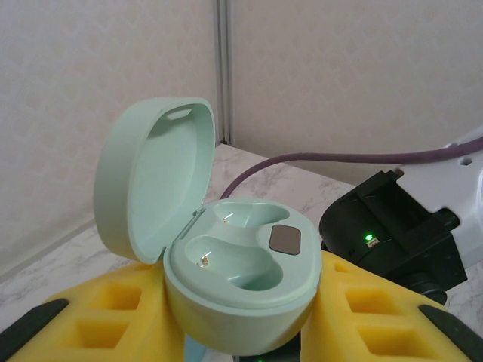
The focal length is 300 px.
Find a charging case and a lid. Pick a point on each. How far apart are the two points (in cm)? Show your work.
Charging case: at (242, 262), depth ~ 7.7 cm
Lid: at (155, 165), depth ~ 8.2 cm
Offset in the image plane ~ 3.5 cm
Depth offset = 8.2 - 7.7 = 0.5 cm
Distance = sqrt(offset in the image plane**2 + depth offset**2) = sqrt(3.5**2 + 0.5**2) = 3.5 cm
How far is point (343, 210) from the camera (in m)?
0.21
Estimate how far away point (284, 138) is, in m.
0.86
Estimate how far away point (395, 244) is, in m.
0.17
